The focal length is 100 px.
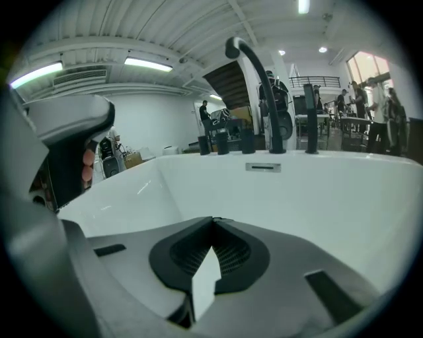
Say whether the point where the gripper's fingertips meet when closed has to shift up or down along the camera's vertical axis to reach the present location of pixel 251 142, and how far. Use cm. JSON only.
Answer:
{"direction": "up", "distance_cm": 12.7}

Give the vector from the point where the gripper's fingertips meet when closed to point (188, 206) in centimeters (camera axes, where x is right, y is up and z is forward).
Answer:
(-15.8, -22.0, 52.7)

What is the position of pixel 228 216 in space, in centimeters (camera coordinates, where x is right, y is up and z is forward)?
(7.8, -24.3, 44.6)

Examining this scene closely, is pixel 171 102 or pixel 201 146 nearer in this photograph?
pixel 201 146

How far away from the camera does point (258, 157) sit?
0.282m

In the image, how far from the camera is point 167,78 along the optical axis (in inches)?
95.60

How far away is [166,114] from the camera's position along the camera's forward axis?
3156mm

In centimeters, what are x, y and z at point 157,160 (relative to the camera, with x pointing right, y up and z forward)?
(-40.7, 4.2, 68.4)

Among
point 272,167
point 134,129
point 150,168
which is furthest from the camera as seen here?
point 134,129

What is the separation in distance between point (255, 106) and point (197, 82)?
241.9 centimetres

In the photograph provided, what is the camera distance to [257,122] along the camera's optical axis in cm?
259.9

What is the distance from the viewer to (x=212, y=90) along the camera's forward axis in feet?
12.941

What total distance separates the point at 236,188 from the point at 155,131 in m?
3.447

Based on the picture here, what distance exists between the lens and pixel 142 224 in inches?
20.99

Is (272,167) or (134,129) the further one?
(134,129)

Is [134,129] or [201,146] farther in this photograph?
[134,129]

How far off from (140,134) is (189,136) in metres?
1.997

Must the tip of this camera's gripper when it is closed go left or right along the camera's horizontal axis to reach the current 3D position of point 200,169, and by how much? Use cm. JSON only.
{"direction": "left", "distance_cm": 4.7}

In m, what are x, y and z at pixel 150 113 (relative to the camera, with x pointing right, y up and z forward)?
(-1.992, 1.701, 2.712)

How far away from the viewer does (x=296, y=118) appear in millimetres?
1689

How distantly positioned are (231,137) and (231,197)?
2.615 meters

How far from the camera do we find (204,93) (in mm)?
4204

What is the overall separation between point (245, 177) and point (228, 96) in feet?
14.426

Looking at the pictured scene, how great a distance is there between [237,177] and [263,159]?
114 millimetres

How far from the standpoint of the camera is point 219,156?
368 mm

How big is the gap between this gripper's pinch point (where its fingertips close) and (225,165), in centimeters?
26.8

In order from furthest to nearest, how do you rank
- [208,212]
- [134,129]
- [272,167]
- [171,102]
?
[171,102] > [134,129] > [208,212] > [272,167]
